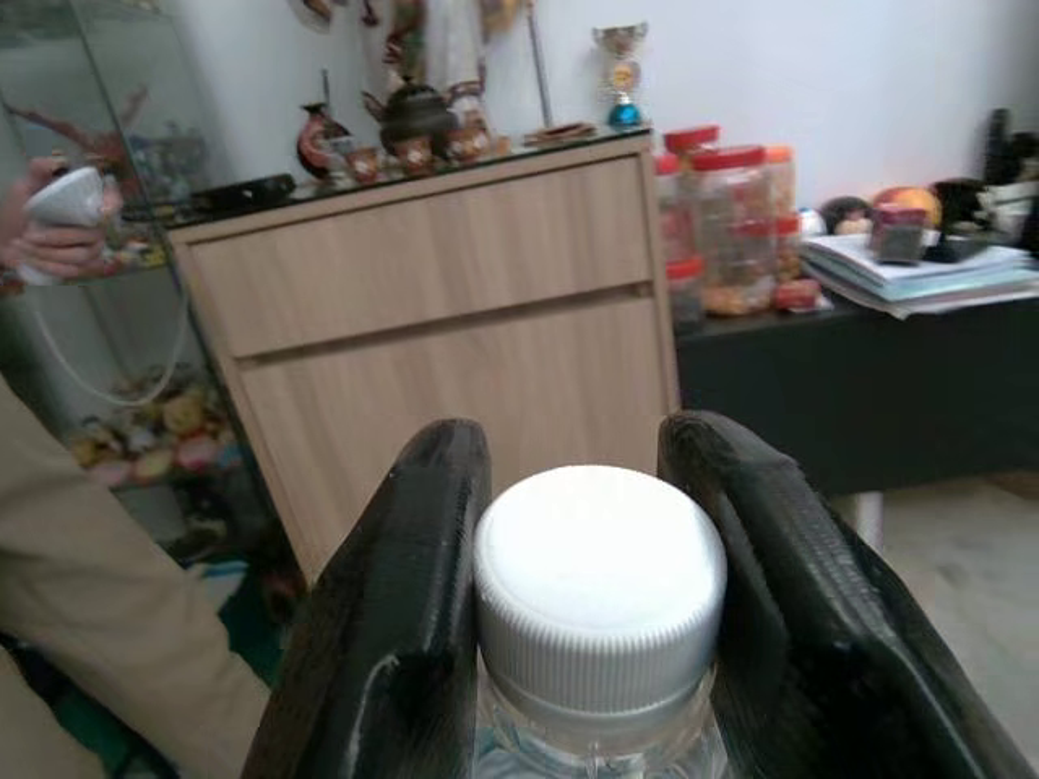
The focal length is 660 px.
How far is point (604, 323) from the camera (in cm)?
84.0
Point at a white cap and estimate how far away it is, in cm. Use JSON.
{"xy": [601, 563], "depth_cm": 7.1}
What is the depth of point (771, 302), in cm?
107.1
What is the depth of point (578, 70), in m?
1.220
